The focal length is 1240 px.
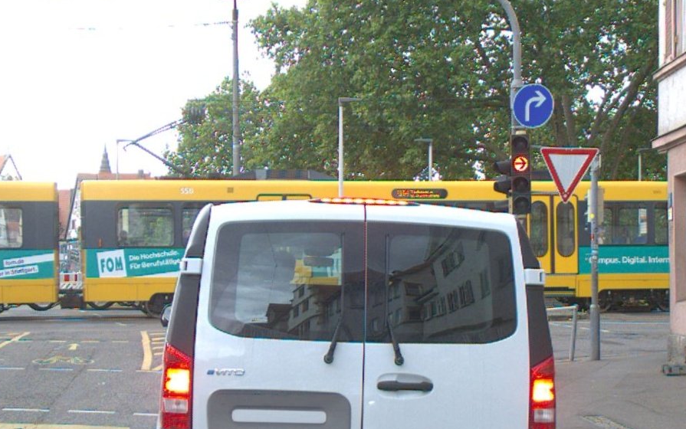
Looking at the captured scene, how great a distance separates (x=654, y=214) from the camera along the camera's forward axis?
3667 cm

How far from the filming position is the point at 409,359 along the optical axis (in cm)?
543

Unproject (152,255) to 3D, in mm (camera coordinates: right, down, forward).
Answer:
(-4899, 1007, 31764)

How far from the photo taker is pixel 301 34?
45428mm

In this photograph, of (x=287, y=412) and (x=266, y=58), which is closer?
(x=287, y=412)

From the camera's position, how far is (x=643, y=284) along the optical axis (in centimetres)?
3381

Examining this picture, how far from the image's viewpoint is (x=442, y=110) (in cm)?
4265

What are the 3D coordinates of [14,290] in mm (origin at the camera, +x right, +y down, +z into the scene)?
(-8364, 1835, 31108)

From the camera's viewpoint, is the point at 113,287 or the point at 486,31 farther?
the point at 486,31

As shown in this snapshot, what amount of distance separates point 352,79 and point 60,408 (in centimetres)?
3246

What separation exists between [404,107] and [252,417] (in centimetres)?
3738

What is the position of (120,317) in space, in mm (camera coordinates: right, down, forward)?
(-6073, 2675, 33533)

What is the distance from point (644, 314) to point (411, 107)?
1292cm

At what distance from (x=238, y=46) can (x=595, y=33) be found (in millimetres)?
12840

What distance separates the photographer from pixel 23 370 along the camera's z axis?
57.2ft

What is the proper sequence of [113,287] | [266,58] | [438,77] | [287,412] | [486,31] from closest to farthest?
1. [287,412]
2. [113,287]
3. [438,77]
4. [266,58]
5. [486,31]

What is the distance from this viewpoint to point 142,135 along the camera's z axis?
3348 cm

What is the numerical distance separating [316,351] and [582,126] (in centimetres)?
4797

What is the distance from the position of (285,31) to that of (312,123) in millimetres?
4077

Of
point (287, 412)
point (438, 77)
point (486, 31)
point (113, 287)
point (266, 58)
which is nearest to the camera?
point (287, 412)

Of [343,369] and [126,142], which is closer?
[343,369]

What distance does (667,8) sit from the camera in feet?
65.4

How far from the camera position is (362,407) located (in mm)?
5415
